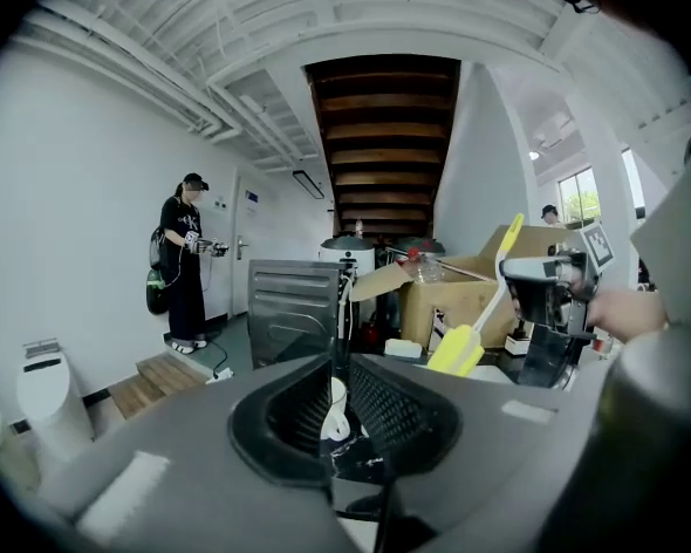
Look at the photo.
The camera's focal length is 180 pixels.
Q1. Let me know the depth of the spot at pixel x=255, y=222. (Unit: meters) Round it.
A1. about 2.46 m

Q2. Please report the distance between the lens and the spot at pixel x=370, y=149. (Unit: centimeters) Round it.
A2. about 162 cm

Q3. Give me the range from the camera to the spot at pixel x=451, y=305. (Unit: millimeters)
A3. about 563 mm

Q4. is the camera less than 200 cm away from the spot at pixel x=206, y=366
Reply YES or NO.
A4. YES

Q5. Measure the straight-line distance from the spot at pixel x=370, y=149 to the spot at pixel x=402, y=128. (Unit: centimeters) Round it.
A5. about 40 cm

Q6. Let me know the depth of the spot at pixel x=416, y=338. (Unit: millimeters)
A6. about 626 mm

